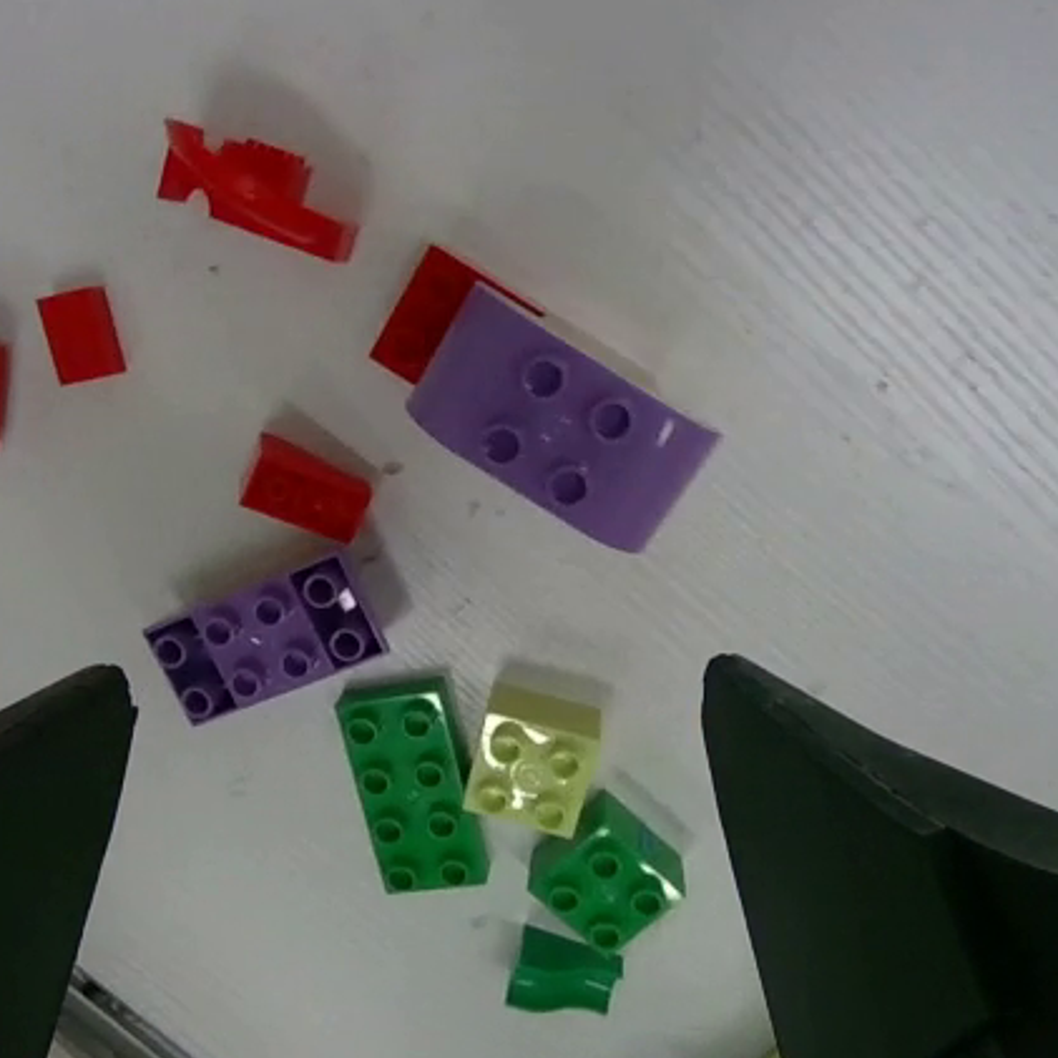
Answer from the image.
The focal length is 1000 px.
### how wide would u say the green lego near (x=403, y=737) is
A grasp on the green lego near (x=403, y=737) requires a jaw opening of about 3.1 centimeters.

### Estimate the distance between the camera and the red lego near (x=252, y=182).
The estimated depth of the red lego near (x=252, y=182) from the camera is 22.9 centimeters.

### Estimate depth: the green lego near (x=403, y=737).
From where the picture was taken, the green lego near (x=403, y=737) is about 28.1 centimeters away.

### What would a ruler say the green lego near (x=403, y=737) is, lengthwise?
Lengthwise, the green lego near (x=403, y=737) comes in at around 6.3 centimeters.

